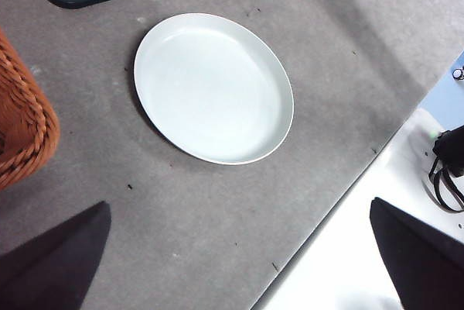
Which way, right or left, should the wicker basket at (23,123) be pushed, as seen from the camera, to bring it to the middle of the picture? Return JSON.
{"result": "right"}
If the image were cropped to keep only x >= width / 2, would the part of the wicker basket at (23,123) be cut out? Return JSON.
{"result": "yes"}
